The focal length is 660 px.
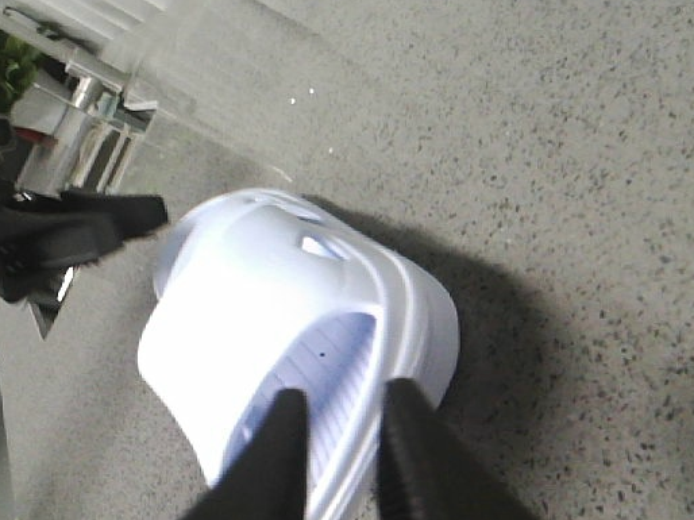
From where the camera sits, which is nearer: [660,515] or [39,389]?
[660,515]

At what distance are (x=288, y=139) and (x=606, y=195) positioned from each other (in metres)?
0.287

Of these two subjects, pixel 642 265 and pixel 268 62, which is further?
pixel 268 62

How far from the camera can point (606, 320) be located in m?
0.216

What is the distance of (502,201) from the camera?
277 millimetres

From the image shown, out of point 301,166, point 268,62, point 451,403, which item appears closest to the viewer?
point 451,403

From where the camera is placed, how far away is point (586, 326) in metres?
0.222

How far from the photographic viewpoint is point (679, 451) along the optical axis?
183mm

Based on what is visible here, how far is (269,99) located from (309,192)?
16.0cm

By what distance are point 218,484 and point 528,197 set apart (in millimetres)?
211

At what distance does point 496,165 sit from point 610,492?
0.145 m

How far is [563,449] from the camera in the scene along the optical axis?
0.210m

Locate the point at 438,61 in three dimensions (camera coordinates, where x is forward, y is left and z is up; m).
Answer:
(0.361, -0.050, 0.109)

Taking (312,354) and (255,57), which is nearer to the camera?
(312,354)

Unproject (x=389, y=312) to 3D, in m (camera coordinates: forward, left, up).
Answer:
(0.197, -0.013, -0.016)

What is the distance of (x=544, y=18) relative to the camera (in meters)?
0.303

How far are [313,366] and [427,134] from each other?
6.78 inches

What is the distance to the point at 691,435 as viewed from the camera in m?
0.182

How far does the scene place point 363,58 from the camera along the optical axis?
0.435 meters

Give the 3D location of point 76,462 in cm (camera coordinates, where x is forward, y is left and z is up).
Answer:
(56.2, 22.8, -17.0)

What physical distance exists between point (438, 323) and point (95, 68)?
1.023 m

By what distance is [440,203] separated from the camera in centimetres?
30.9

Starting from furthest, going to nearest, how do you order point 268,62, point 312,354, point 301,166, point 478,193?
point 268,62 > point 301,166 > point 478,193 > point 312,354
